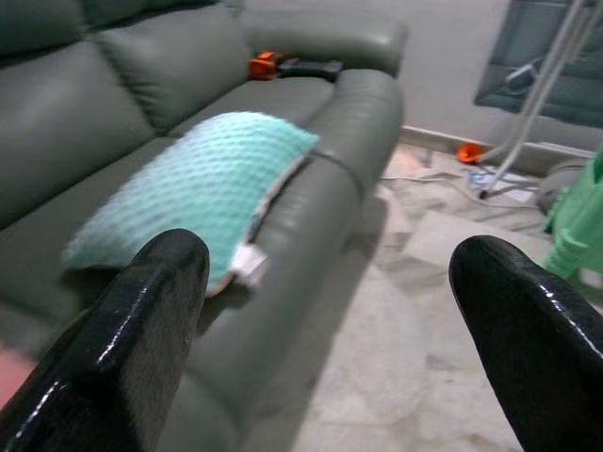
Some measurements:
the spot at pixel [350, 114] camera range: 1.000 meters.
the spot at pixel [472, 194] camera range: 1.552 meters.
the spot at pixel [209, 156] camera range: 0.634 meters.
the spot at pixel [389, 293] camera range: 1.114 meters.
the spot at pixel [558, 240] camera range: 1.150 meters.
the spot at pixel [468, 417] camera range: 0.846 meters.
